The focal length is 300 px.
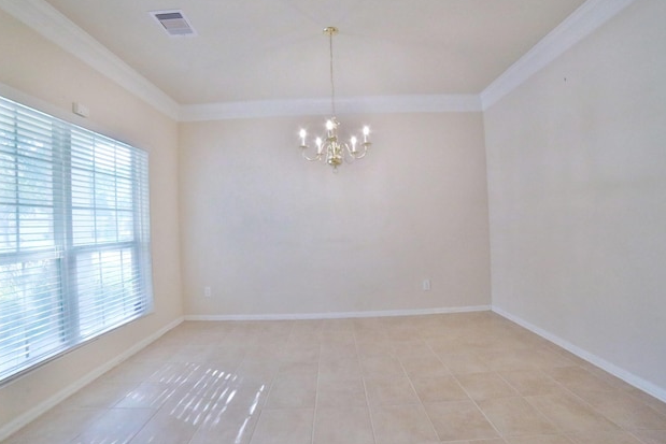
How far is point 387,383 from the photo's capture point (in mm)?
2236

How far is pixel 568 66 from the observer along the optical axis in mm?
2550

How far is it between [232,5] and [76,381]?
3.01 meters

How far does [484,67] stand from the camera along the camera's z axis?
121 inches

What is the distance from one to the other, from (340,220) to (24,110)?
9.52 feet

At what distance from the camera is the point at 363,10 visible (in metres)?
2.18

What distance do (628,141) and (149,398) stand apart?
386 centimetres

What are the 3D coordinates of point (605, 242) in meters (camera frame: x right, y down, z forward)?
(2.10, 0.16, 2.30)

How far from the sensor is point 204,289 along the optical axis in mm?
3759

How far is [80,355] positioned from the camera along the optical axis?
228 centimetres

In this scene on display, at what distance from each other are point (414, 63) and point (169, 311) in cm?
383

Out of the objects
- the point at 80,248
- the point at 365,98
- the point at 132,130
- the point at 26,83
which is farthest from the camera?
the point at 365,98

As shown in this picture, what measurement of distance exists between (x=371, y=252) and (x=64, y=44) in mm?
3438

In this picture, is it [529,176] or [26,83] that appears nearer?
[26,83]

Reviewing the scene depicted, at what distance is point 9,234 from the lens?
181 centimetres

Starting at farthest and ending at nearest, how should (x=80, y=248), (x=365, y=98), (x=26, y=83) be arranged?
(x=365, y=98)
(x=80, y=248)
(x=26, y=83)

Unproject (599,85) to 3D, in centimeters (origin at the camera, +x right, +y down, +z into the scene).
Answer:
(204, -105, 229)

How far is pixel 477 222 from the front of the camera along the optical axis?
3814 millimetres

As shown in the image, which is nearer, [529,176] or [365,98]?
[529,176]

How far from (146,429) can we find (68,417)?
0.61 meters

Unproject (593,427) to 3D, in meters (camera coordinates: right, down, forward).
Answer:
(1.51, 1.19, 1.73)

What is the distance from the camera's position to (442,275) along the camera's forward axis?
3.79 m

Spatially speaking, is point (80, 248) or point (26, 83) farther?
point (80, 248)
